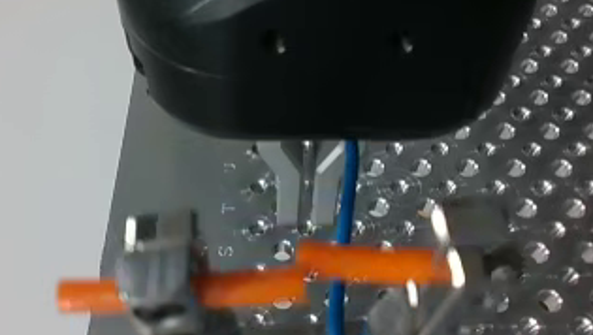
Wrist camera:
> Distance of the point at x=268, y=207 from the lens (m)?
Maybe 0.237 m.
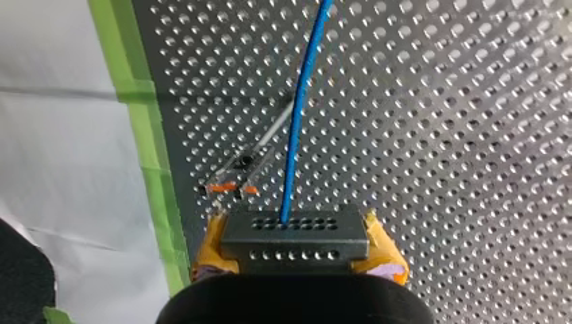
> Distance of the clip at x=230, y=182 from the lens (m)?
Maybe 0.270 m.
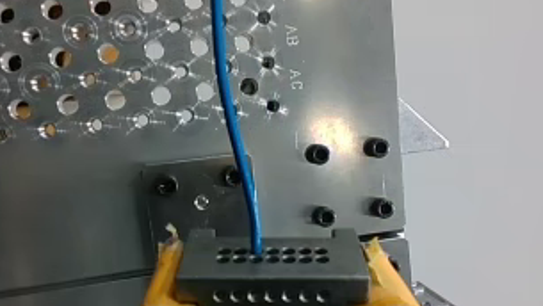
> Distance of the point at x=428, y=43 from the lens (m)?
Maybe 0.288 m.
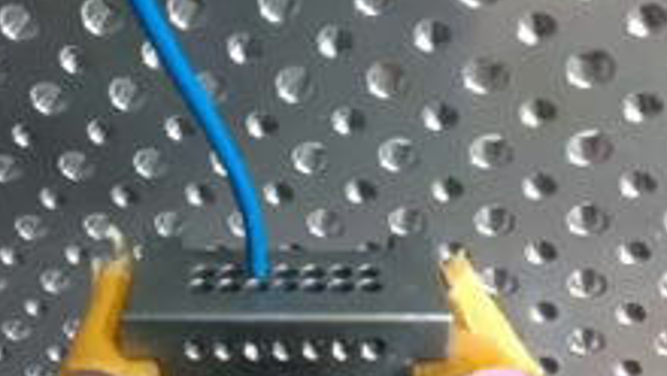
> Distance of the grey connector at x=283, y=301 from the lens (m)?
Maybe 0.114 m.
